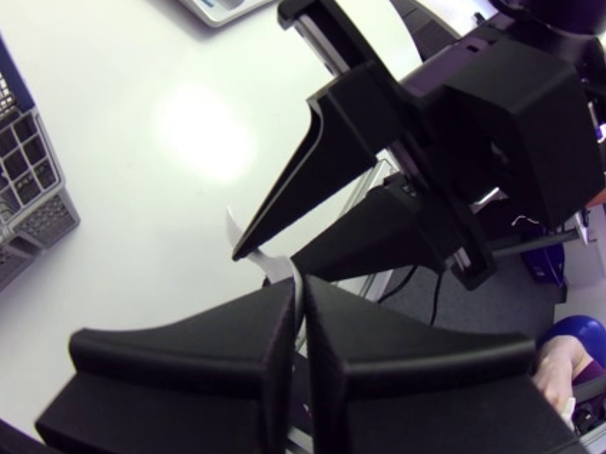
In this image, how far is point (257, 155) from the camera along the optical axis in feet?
1.216

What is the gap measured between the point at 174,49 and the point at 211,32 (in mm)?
64

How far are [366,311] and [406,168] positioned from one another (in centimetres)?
8.2

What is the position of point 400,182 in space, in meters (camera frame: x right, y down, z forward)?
(0.047, -0.021, 0.150)

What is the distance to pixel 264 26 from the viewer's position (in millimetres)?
416

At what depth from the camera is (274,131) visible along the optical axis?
38.9cm

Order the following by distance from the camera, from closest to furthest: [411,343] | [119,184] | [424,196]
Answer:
[411,343]
[424,196]
[119,184]

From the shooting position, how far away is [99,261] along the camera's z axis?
26.3 centimetres

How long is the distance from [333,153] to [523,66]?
7.0cm

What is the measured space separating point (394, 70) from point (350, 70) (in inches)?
21.33

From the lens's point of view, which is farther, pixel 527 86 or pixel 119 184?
pixel 119 184

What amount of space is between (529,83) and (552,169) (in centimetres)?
2.3

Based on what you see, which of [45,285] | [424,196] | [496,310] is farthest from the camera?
[496,310]

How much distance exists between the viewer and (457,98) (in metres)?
0.094

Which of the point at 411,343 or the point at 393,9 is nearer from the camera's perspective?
the point at 411,343

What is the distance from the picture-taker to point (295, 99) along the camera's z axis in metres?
0.417

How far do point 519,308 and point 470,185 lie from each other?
8.504 feet

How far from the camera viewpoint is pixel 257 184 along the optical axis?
1.193 feet

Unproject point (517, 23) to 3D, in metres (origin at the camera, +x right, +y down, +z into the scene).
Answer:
(0.093, -0.085, 0.096)

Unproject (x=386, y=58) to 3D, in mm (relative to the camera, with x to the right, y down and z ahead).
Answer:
(163, -325, 554)

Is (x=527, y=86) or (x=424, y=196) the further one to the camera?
(x=424, y=196)

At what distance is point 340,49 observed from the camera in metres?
0.109

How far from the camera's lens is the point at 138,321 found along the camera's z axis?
27.1 centimetres
